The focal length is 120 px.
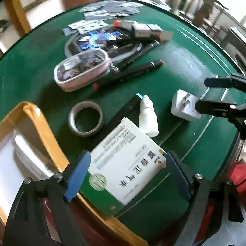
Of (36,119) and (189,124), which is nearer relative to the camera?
(36,119)

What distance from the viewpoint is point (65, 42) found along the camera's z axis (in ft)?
0.763

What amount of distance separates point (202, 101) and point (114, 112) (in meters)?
0.127

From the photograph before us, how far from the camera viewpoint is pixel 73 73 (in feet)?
0.540

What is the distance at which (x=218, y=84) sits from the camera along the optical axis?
141 millimetres

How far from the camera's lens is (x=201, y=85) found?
207 millimetres

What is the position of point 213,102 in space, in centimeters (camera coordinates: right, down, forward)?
(10.1, -2.3, 10.0)

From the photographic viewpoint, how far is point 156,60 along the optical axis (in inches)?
7.97

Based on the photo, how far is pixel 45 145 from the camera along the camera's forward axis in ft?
0.387

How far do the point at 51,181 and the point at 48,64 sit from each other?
26.1cm

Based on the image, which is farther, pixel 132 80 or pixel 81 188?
pixel 132 80

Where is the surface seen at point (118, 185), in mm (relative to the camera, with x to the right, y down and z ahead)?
(-6, 66, 110)

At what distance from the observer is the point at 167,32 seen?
0.218m

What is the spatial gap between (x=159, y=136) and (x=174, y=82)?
0.113 metres

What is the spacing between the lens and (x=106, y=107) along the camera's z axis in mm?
183

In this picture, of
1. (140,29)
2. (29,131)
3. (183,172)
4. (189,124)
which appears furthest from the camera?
(140,29)

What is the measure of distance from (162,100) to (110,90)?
9.1 centimetres

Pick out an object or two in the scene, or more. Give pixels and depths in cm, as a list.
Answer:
- tray (35, 121): 12.6 cm
- box (127, 161): 11.8 cm
